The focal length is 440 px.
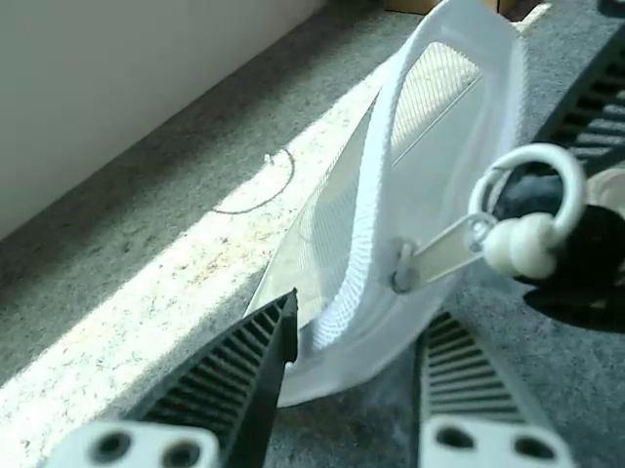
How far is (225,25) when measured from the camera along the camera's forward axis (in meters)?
0.518

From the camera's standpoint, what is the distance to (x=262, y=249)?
0.343m

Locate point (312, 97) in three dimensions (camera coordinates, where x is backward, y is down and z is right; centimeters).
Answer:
(-46.3, -14.3, 0.0)

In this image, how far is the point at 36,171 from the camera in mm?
442

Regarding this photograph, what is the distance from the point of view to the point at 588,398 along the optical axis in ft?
0.717

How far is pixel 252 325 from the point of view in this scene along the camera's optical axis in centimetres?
11.2

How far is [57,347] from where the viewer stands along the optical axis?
1.094ft

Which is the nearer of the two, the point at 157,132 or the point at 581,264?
the point at 581,264

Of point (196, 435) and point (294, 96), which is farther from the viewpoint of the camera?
point (294, 96)

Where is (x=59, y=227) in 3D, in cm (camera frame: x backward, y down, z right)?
(-43.3, -0.6, -24.7)

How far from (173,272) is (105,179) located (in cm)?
17.9

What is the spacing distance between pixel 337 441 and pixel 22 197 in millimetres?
395

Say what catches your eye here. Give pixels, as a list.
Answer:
- ring (522, 245)

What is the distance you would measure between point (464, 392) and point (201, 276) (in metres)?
0.280

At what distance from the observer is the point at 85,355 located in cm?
32.2

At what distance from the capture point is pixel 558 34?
418mm

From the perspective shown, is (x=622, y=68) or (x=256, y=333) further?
(x=256, y=333)

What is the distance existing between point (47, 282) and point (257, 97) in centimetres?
27.9
